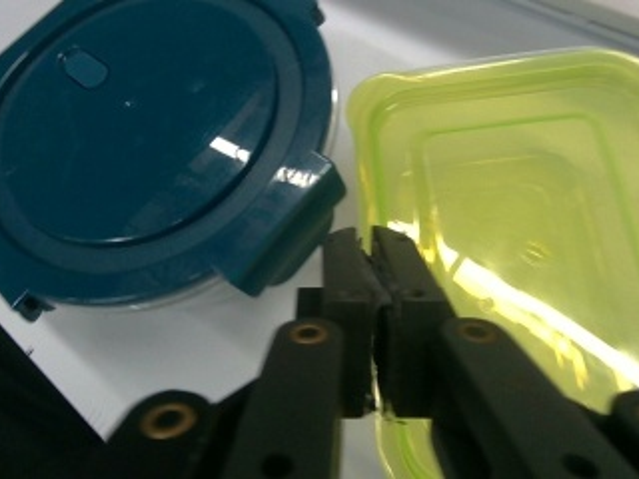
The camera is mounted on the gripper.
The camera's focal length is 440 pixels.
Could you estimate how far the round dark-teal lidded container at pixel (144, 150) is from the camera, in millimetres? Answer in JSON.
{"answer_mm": 149}
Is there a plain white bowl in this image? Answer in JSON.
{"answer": false}
